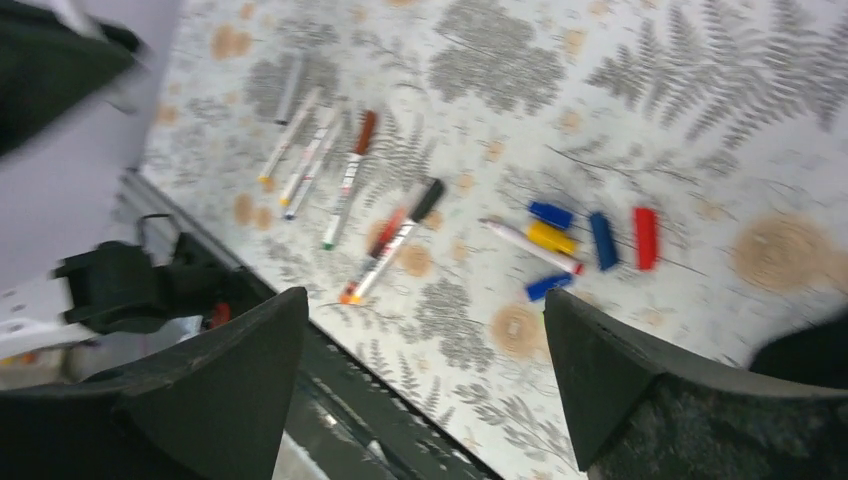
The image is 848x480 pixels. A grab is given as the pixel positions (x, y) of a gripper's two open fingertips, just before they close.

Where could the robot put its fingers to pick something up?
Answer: [[639, 174], [648, 305]]

